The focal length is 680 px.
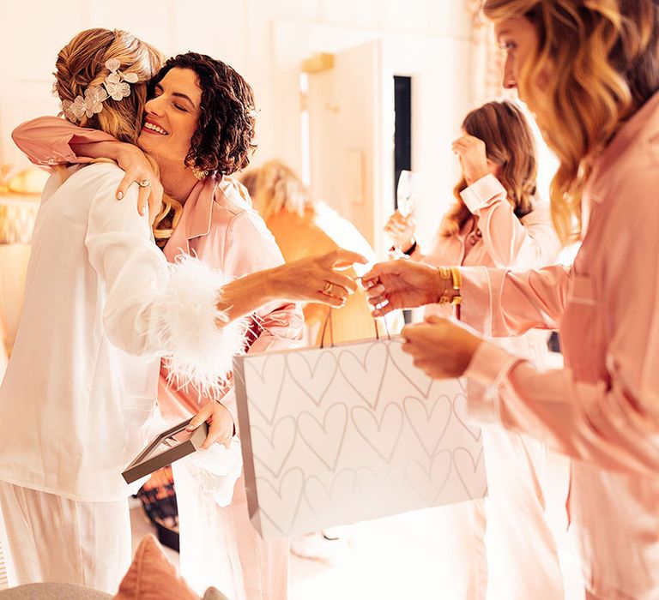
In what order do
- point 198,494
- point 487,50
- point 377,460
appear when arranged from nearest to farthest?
point 377,460 < point 198,494 < point 487,50

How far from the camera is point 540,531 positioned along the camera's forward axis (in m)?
2.33

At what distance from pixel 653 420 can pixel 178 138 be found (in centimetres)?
123

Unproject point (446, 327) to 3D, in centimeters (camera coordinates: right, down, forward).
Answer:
(19, 4, 108)

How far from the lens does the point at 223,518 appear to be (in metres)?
1.83

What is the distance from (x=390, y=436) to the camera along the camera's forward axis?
1.24 meters

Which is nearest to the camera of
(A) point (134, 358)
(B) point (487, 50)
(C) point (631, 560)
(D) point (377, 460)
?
(C) point (631, 560)

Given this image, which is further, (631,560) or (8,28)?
(8,28)

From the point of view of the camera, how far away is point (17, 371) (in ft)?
4.67

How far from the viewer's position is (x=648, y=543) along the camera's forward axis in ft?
3.37

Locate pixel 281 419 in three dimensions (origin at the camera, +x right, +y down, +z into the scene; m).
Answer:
(-0.08, 0.21, 1.17)

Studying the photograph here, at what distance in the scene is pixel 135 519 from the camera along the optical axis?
3.25 metres

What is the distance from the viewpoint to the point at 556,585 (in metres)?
2.32

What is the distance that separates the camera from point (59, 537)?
1.41 meters

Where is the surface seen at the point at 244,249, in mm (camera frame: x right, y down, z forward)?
(-219, -131, 1741)

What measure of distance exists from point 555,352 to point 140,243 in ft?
11.7

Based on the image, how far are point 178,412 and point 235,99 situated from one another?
0.81 metres

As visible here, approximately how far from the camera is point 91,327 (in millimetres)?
1414

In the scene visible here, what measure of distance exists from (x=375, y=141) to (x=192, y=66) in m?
1.88

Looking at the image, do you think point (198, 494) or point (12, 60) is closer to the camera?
point (198, 494)

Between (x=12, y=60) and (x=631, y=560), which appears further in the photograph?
(x=12, y=60)

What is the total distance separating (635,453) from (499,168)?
6.21 ft

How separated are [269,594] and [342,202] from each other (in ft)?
7.86
